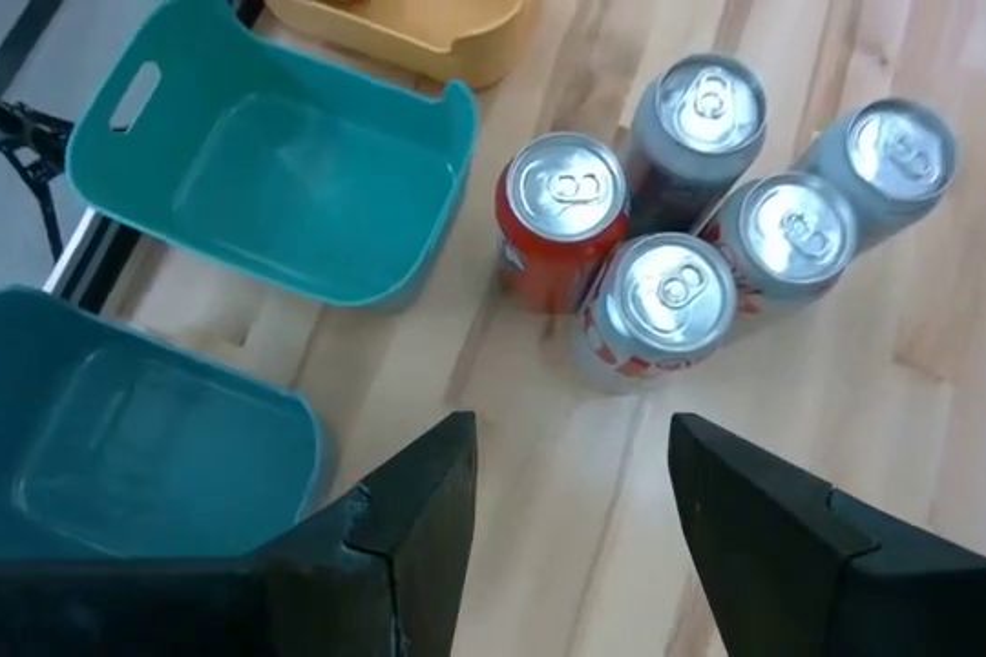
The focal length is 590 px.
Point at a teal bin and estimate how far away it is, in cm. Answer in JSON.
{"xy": [283, 165], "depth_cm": 39.7}
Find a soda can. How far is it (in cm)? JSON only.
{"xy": [563, 181], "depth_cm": 27.2}
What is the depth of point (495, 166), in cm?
40.4
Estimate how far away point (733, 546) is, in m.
0.081
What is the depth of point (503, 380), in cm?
37.3
